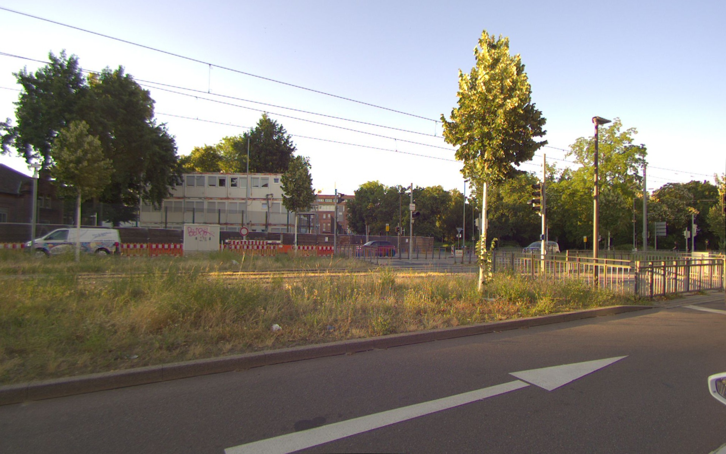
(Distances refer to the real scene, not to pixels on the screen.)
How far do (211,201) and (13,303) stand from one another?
38.7m

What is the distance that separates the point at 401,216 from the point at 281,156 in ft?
70.2

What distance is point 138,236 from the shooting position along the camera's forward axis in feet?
101

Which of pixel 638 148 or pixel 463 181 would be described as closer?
pixel 463 181

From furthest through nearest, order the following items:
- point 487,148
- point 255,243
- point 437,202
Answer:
point 437,202, point 255,243, point 487,148

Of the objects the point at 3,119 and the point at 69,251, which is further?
the point at 3,119

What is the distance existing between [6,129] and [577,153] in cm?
8208

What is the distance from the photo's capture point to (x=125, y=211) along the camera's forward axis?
2001 inches

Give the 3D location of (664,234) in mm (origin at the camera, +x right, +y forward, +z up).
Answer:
(51964, 64732, -854)

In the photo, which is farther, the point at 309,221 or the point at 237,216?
the point at 309,221

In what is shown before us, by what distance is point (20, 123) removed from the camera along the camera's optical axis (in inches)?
1189

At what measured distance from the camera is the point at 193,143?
64.5 m

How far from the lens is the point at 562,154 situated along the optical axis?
72.2m

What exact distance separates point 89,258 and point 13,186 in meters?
49.0

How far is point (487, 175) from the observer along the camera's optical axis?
30.5ft

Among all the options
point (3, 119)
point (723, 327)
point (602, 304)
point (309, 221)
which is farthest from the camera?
point (309, 221)

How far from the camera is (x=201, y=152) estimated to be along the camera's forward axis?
63242 mm

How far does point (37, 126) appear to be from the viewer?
31498 mm

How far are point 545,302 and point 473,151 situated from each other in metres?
4.20

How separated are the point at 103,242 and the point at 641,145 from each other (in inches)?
3098

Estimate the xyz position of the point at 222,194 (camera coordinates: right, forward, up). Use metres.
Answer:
(-16.42, 42.72, 3.87)

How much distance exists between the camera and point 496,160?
873 cm

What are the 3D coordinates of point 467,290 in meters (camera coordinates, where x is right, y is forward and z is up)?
(2.10, 7.67, -1.20)
